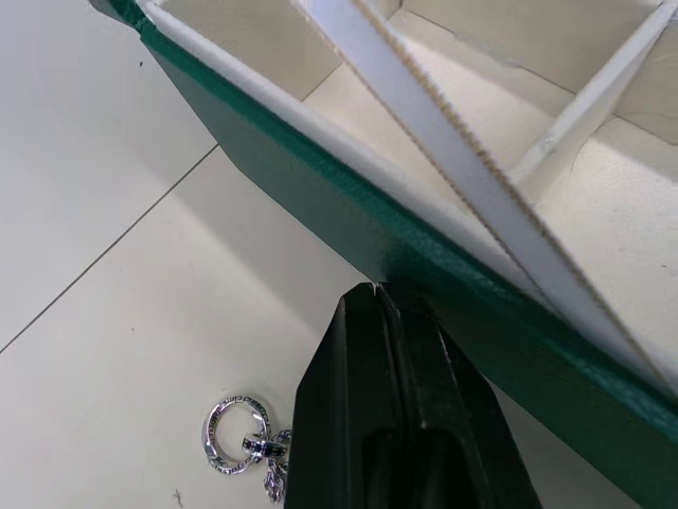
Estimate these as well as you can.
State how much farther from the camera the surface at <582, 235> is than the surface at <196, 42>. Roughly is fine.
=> Around 5 cm, I think.
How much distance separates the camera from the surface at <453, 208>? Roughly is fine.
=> That's 6 cm.
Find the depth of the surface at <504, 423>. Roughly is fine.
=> It's 6 cm away.
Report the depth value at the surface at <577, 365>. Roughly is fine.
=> The surface at <577, 365> sits about 6 cm away.
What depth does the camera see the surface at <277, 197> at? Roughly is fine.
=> Depth: 13 cm.
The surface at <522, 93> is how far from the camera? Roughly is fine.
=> It's roughly 14 cm from the lens.
